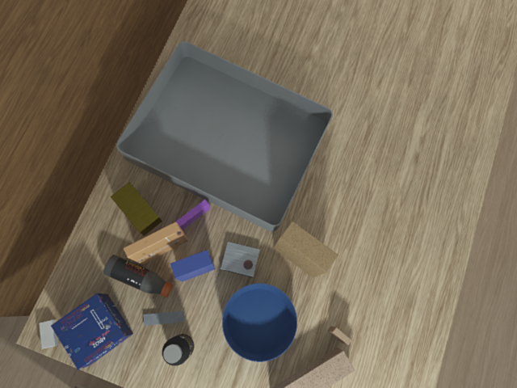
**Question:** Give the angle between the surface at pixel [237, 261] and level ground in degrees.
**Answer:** 0 degrees.

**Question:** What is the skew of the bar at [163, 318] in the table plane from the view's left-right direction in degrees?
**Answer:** 5 degrees.

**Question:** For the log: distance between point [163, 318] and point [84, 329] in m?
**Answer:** 0.151 m.

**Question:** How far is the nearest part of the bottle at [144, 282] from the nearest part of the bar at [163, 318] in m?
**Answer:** 0.030 m.

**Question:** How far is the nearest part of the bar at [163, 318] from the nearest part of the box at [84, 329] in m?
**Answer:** 0.026 m.

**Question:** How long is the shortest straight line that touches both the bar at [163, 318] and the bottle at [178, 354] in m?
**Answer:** 0.023 m.

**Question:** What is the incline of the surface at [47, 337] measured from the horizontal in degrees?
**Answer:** 0 degrees.

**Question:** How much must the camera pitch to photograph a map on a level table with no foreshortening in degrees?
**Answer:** 15 degrees.

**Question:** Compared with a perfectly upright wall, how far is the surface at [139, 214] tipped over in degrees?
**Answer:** 90 degrees.

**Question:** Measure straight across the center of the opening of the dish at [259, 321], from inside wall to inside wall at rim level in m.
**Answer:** 0.144 m.

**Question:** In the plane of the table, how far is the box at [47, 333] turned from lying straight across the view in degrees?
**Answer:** 77 degrees.

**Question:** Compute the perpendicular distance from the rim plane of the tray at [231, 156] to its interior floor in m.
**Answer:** 0.058 m.

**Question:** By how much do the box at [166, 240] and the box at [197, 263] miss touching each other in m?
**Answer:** 0.042 m.

